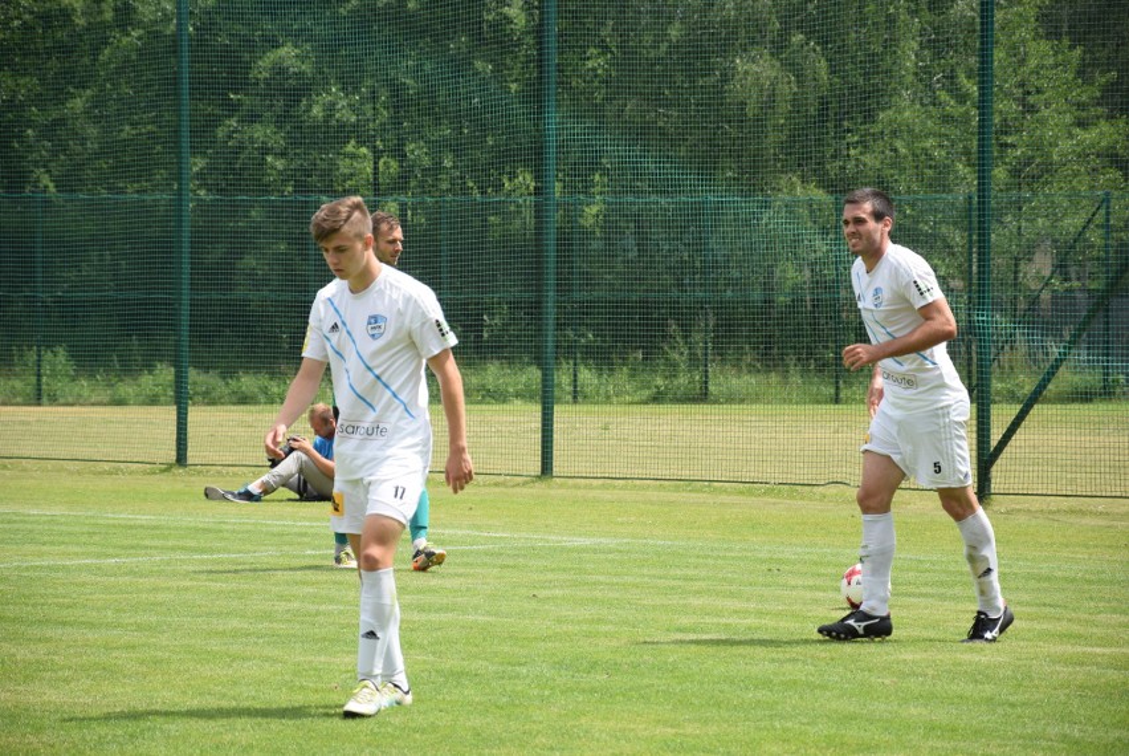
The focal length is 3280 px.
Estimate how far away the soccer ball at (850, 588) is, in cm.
1748.4
